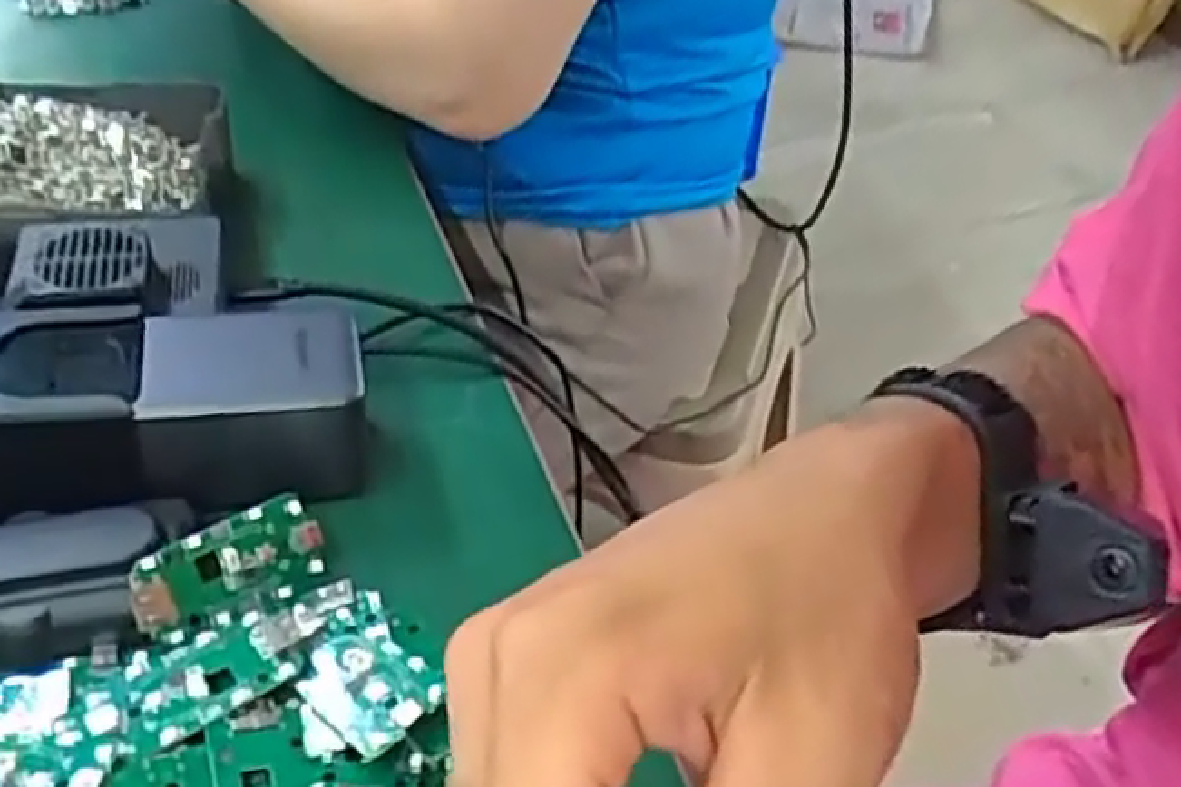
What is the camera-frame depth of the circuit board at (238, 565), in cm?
38.9
